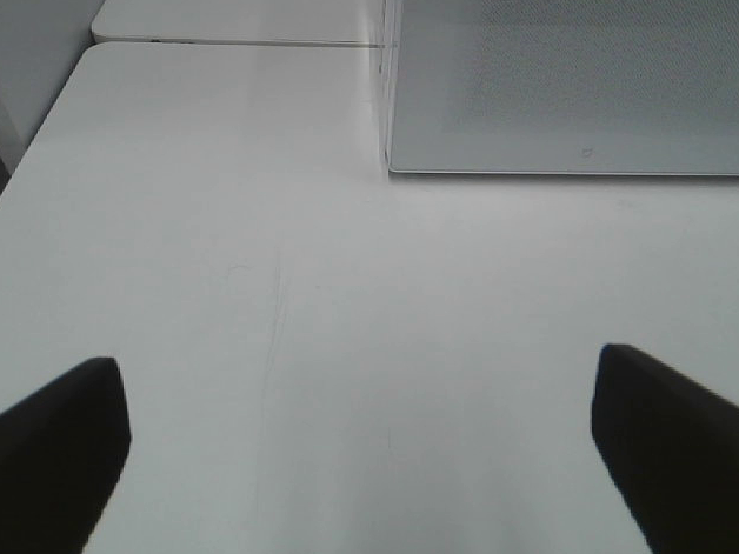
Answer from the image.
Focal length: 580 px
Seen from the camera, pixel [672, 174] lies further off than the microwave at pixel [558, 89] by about 7.6cm.
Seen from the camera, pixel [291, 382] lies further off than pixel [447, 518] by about 5.3cm.
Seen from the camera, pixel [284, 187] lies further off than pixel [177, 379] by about 12.5cm.
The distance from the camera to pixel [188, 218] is 49.8cm.
